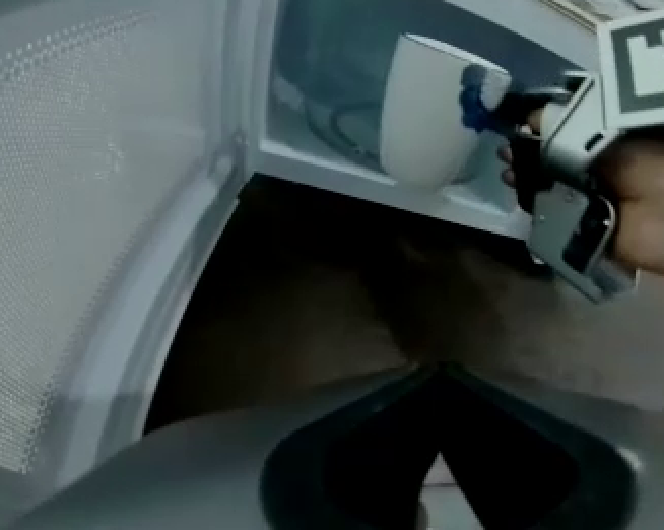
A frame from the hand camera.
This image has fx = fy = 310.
Between the point at (299, 118) and the cup @ (439, 106), the lens is nearest to the cup @ (439, 106).
The direct distance between the point at (545, 277) and the cup @ (439, 106) works out to 9 inches.
The estimated depth of the point at (545, 277) from the camera is 11 inches.
Between the point at (662, 244) and the point at (238, 35), the more distant from the lens is the point at (238, 35).
